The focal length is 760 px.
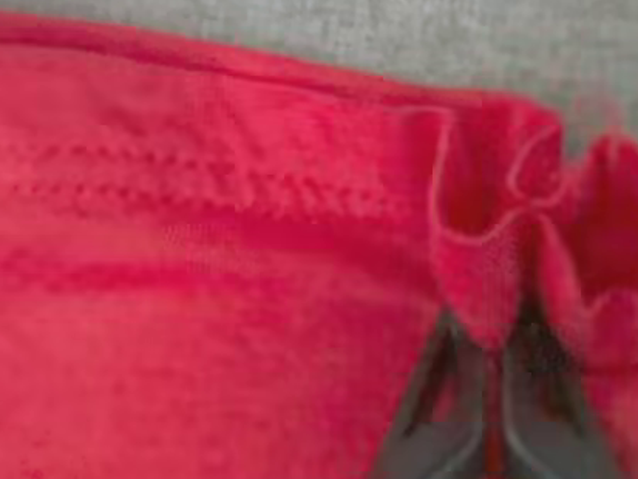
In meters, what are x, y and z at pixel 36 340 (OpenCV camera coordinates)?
(-0.042, 0.015, 0.124)

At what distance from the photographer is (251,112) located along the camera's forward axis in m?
0.121

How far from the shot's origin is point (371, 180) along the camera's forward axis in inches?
4.45

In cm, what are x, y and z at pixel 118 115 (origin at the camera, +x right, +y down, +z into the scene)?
(-3.0, -1.9, 12.6)

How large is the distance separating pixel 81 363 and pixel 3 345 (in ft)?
0.041

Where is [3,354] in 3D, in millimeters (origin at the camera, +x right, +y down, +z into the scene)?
(-46, 17, 124)

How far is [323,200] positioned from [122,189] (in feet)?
0.101

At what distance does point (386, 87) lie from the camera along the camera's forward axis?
0.383 feet

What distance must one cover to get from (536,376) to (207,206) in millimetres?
57

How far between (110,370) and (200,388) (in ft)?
0.045

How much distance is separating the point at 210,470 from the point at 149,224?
38 mm

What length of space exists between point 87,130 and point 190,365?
40mm

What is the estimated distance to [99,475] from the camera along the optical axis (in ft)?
0.384

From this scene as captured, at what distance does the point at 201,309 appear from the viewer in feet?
0.392

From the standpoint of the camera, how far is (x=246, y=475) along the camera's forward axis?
0.111 meters

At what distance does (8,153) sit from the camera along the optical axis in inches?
5.03

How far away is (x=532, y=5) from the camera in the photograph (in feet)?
0.372

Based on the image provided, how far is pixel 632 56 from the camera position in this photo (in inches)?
4.24
